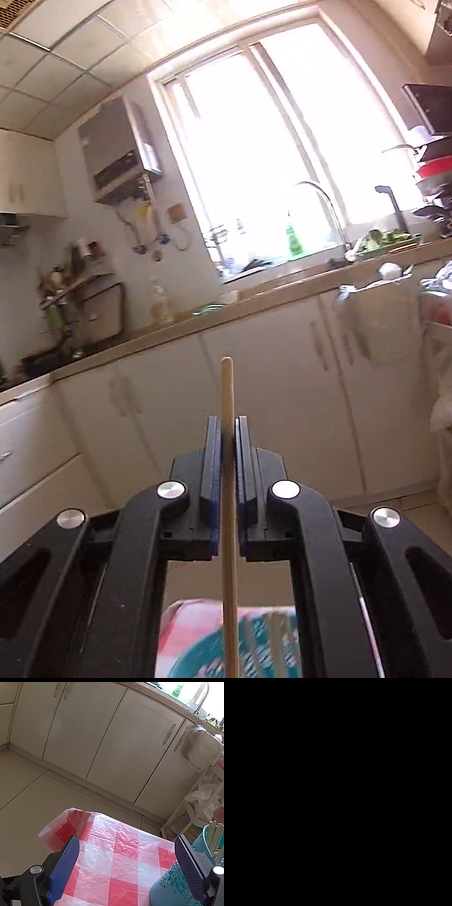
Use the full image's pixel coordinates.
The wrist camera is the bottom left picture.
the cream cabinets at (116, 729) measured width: 0.37 metres
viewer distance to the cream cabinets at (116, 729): 0.91 metres
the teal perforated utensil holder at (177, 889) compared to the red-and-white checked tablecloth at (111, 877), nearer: the teal perforated utensil holder
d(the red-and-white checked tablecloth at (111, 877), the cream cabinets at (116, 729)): 0.84 metres
